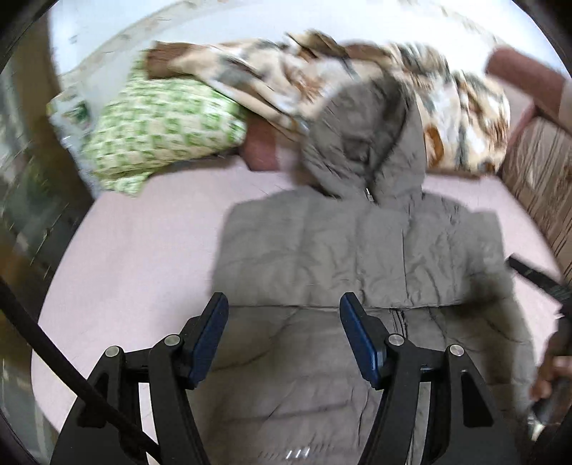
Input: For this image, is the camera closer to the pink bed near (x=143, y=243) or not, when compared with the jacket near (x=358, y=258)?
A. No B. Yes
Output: A
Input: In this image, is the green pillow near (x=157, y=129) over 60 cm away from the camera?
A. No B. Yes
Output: A
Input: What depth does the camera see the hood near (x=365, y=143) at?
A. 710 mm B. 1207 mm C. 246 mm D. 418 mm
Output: D
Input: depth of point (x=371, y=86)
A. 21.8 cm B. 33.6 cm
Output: B
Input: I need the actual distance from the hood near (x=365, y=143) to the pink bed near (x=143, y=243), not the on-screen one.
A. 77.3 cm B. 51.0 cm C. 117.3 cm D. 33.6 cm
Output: B
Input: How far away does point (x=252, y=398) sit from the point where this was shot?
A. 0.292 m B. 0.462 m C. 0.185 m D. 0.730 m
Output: C
